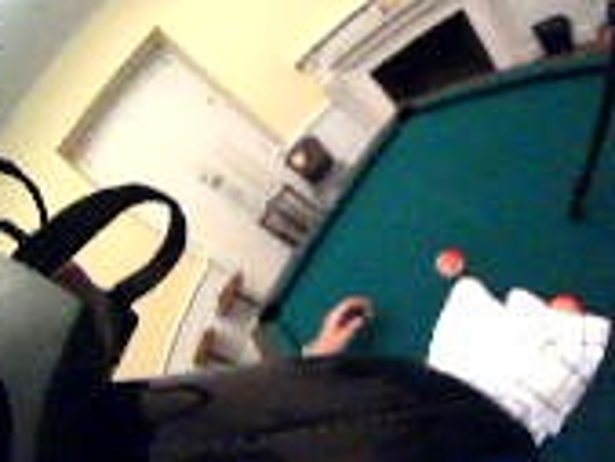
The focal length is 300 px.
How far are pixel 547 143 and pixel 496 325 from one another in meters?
0.494

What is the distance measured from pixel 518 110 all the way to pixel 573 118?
24.7 centimetres

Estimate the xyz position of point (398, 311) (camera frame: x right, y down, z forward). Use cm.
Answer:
(21.4, 19.6, 68.1)

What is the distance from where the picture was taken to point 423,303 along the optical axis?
62.1 cm

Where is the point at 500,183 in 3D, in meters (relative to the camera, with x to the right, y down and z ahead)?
(0.473, -0.123, 0.627)

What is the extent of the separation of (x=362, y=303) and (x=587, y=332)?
50.2 centimetres

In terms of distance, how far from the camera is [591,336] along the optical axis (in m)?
0.252

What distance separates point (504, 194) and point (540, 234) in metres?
0.181

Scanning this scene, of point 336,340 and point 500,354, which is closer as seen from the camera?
point 500,354

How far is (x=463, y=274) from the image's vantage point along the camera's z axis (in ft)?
1.854

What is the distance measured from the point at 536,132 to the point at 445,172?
13.03 inches

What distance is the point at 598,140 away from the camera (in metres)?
0.270

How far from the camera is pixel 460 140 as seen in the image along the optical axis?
93.1 centimetres

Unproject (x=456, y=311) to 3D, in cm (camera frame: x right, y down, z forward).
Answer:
(28.1, 15.8, 51.2)

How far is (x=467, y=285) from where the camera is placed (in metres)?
0.522

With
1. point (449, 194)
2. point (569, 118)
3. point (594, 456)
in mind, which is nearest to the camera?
point (594, 456)

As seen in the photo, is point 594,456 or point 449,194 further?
point 449,194

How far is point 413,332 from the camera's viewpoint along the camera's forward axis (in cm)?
59.2

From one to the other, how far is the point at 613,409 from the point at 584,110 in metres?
0.704

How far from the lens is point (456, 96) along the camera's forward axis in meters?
1.075

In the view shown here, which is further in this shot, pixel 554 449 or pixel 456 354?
pixel 456 354

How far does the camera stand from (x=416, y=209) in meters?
0.904

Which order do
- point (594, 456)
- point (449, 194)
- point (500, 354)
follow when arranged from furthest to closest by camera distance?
1. point (449, 194)
2. point (500, 354)
3. point (594, 456)
